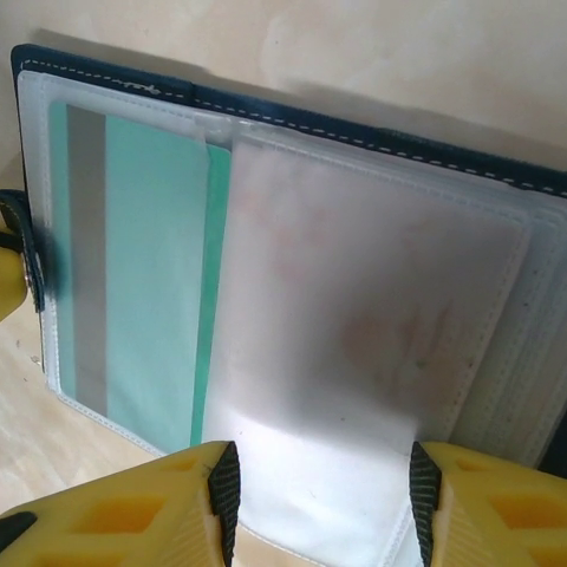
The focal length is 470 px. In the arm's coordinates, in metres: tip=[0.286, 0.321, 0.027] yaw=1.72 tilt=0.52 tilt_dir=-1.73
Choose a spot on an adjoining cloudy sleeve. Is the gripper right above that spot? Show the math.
Adjoining cloudy sleeve: at (359, 297)
Going straight down, the gripper lands at: (346, 440)
Offset right in the picture ≈ 0.003 m
Offset up in the picture ≈ 0.033 m
Picture right, in the arm's axes = (cos(yaw), sin(yaw)) = (cos(1.72), sin(1.72)) = (-0.149, 0.989)
Picture up, in the arm's axes = (-sin(yaw), cos(yaw)) = (-0.989, -0.149)
Move = offset right · picture right + offset up · picture up = 0.003 · (-0.149, 0.989) + 0.033 · (-0.989, -0.149) = (-0.033, -0.002) m
Target = tip + move = (0.286, 0.321) + (-0.033, -0.002) = (0.253, 0.319) m
Distance to move = √((-0.033)² + (-0.002)²) = 0.033 m
Lined up (within 0.02 m)? 0.033 ≥ 0.02, so no
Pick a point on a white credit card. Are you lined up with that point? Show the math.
White credit card: at (324, 514)
Going straight down, the gripper lands at: (346, 440)
Offset right in the picture ≈ -0.006 m
Offset up in the picture ≈ -0.023 m
Picture right, in the arm's axes = (cos(yaw), sin(yaw)) = (cos(1.72), sin(1.72)) = (-0.149, 0.989)
Picture up, in the arm's axes = (-sin(yaw), cos(yaw)) = (-0.989, -0.149)
Move = offset right · picture right + offset up · picture up = -0.006 · (-0.149, 0.989) + (-0.023) · (-0.989, -0.149) = (0.024, -0.003) m
Target = tip + move = (0.286, 0.321) + (0.024, -0.003) = (0.310, 0.318) m
Distance to move = √(0.024² + (-0.003)²) = 0.024 m
Lined up (within 0.02 m)? 0.024 ≥ 0.02, so no
